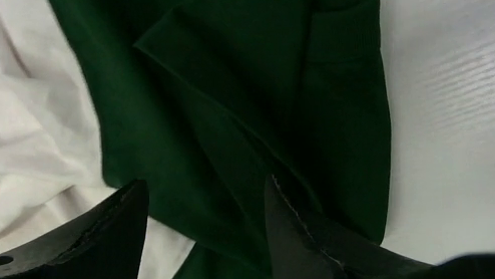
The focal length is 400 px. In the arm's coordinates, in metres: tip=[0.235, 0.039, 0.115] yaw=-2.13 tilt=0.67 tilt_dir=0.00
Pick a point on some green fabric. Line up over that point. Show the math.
Green fabric: at (227, 53)
Where the gripper would land: (256, 135)
Gap right in the image ~ -0.020 m
Gap up in the image ~ 0.039 m
Image right, in the arm's axes = (cos(yaw), sin(yaw)) = (cos(-2.13), sin(-2.13)) = (-0.531, -0.848)
Image up, in the arm's axes = (-sin(yaw), cos(yaw)) = (0.848, -0.531)
Move = gap right * image right + gap up * image up = -0.020 * (-0.531, -0.848) + 0.039 * (0.848, -0.531) = (0.044, -0.004) m
New position = tip + move = (0.235, 0.039) + (0.044, -0.004) = (0.279, 0.035) m
Length of the move = sqrt(0.044**2 + (-0.004)**2) = 0.044 m
Lined up before the move (within 0.02 m)? 0.044 >= 0.02, so no
